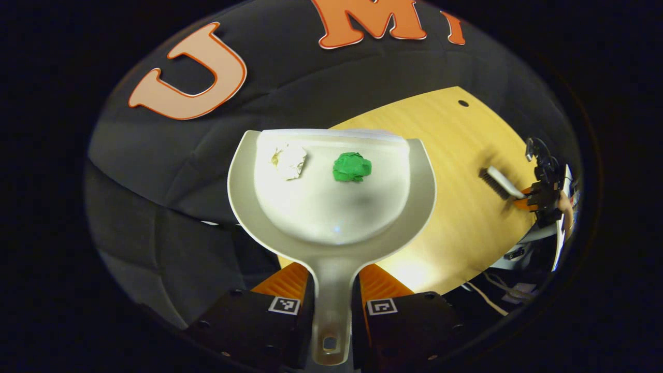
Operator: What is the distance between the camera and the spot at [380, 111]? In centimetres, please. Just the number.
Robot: 58.3
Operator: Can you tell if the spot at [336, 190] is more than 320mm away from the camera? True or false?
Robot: False.
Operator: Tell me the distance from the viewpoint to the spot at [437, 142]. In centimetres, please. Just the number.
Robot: 47.6
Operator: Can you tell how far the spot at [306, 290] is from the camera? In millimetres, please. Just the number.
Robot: 86
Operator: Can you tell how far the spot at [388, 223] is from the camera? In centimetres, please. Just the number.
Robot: 15.8
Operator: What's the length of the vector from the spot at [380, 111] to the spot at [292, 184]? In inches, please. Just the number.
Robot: 23.4
